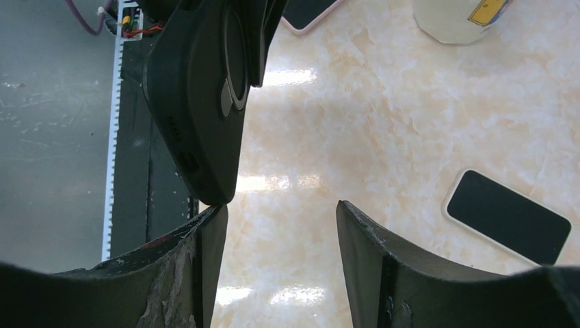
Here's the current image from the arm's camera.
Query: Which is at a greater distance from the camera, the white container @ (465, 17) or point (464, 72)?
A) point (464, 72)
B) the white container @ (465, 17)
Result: A) point (464, 72)
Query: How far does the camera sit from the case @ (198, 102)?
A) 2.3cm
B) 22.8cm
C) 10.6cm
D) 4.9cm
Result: C) 10.6cm
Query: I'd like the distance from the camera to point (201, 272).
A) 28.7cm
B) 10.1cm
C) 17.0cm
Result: B) 10.1cm
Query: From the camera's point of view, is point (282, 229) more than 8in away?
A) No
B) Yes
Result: B) Yes
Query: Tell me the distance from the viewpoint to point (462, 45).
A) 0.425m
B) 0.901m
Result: A) 0.425m
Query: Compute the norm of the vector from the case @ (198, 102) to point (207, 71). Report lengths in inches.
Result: 0.6in
